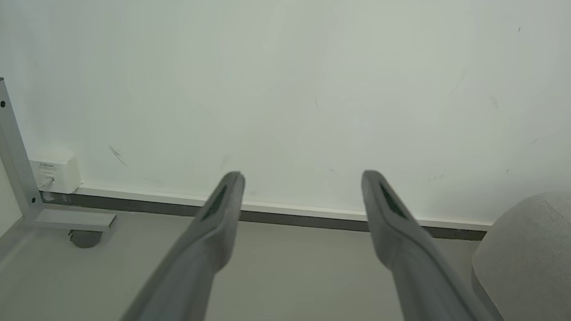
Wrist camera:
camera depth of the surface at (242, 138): 71.4 centimetres
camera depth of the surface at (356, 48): 61.1 centimetres
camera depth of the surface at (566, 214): 48.2 centimetres
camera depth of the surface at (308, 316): 61.7 centimetres
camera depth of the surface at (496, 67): 62.6 centimetres
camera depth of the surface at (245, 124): 69.5 centimetres
